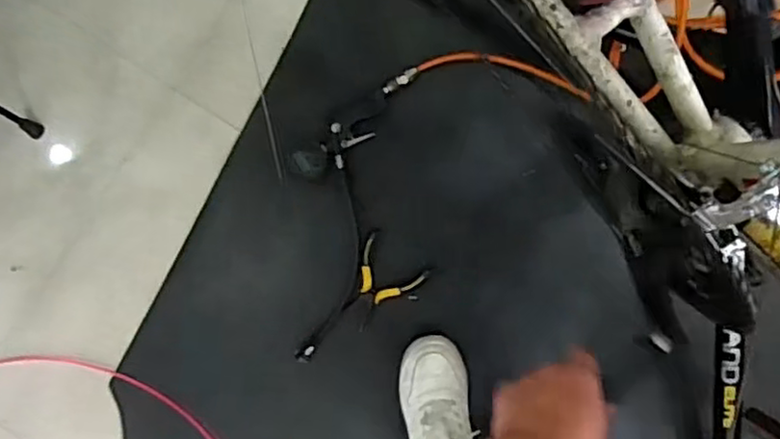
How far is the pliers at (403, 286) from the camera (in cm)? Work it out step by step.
Edge pixels: (366, 240), (427, 281)
Actual size across the view ≈ 11.9 cm
Apparent size = √((427 − 366)² + (281 − 240)²) = 73 px
Focal length ≈ 670 px
Depth = focal length × actual size ÷ apparent size = 670 × 11.9 ÷ 73 = 109.2 cm
